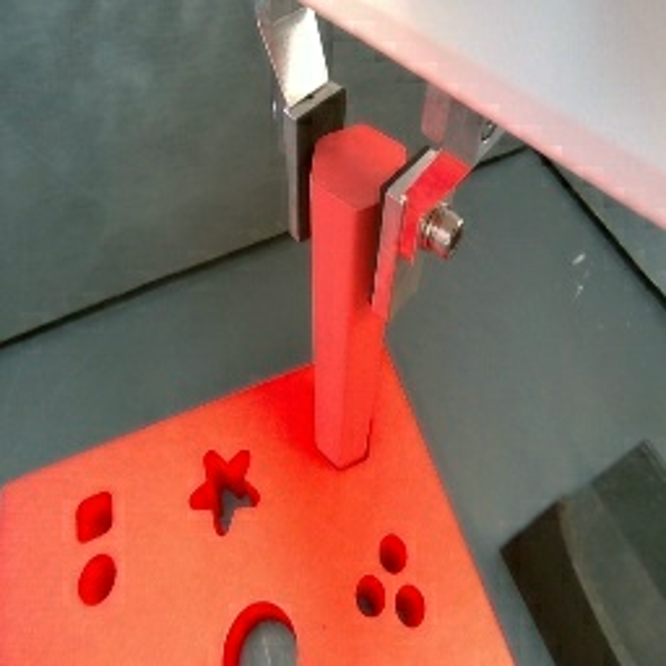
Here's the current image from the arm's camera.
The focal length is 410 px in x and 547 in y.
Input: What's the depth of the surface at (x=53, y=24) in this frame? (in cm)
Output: 28.8 centimeters.
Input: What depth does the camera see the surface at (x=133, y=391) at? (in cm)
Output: 30.3 centimeters.
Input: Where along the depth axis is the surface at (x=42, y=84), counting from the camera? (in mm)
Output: 291 millimeters.
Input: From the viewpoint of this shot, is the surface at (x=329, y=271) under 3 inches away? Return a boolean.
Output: False
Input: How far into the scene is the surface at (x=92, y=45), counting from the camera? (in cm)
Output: 29.8 centimeters.
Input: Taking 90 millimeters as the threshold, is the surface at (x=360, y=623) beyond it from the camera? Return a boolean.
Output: True
